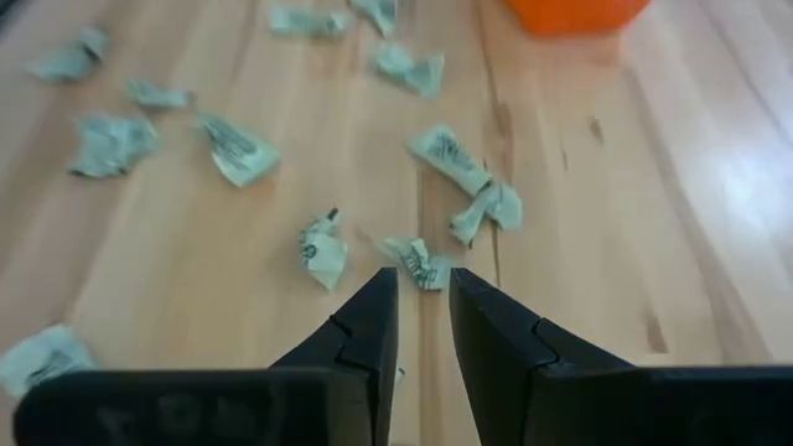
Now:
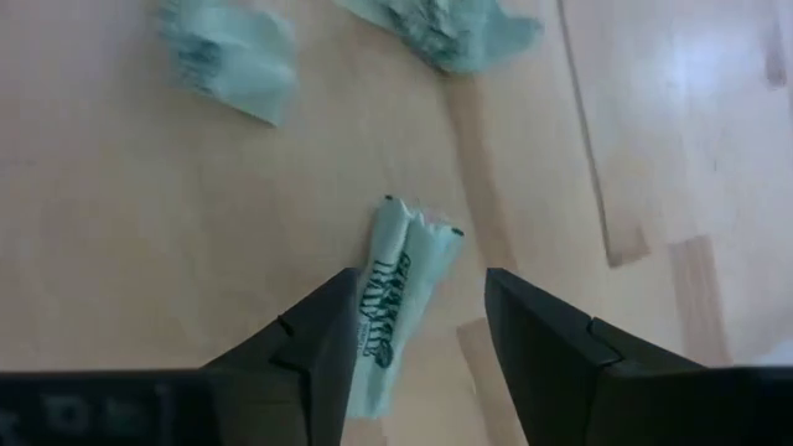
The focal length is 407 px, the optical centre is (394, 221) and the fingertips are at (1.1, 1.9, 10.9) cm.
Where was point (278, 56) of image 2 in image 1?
[339, 258]
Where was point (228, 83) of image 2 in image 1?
[315, 263]
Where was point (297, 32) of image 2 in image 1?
[354, 253]
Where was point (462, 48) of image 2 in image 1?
[432, 277]
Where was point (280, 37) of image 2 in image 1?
[342, 251]
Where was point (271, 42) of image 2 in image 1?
[338, 252]
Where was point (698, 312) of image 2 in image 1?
out of view
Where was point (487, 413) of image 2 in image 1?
out of view
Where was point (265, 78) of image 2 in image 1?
[330, 265]
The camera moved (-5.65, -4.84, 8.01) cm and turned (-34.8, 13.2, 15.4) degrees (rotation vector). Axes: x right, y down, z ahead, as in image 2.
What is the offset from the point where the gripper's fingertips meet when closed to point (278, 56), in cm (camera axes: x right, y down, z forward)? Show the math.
Same point in image 1: (339, 258)
Lens distortion: small
Without the rotation = (339, 258) rotated by (34.8, -13.2, -15.4) degrees = (198, 18)
Shift in x = 198 - 278 = -80 px
Pixels from centre = 198 - 394 = -196 px
Depth = (focal length * move right - pixels from centre * move ahead) / shift = (407 * (-5.65) - (-196) * 8.01) / (-80) = (-2299.55 - (-1569.96)) / (-80) = -729.59 / (-80) = 9.1 cm
Right of the camera = (x - centre x) * depth / focal length = (278 - 394) * 9.1 / 407 = -2.6 cm
Down from the camera = (y - centre y) * depth / focal length = (56 - 221) * 9.1 / 407 = -3.7 cm
Offset = (right, down, depth) - fingertips = (-2.6, -3.7, 9.1) - (1.1, 1.9, 10.9) = (-3.7, -5.6, -1.8) cm
Would closing now pinch that exact spot? no
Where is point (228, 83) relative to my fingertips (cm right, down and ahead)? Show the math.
Same point in image 1: (315, 263)
Lens distortion: small
Without the rotation = (315, 263) rotated by (34.8, -13.2, -15.4) degrees = (172, 32)
Shift in x = 172 - 228 = -56 px
Pixels from centre = 172 - 394 = -222 px
Depth = (focal length * move right - pixels from centre * move ahead) / shift = (407 * (-5.65) - (-222) * 8.01) / (-56) = (-2299.55 - (-1778.22)) / (-56) = -521.33 / (-56) = 9.3 cm
Right of the camera = (x - centre x) * depth / focal length = (228 - 394) * 9.3 / 407 = -3.8 cm
Down from the camera = (y - centre y) * depth / focal length = (83 - 221) * 9.3 / 407 = -3.2 cm
Offset = (right, down, depth) - fingertips = (-3.8, -3.2, 9.3) - (1.1, 1.9, 10.9) = (-4.9, -5.1, -1.6) cm
Would closing now pinch that exact spot? no
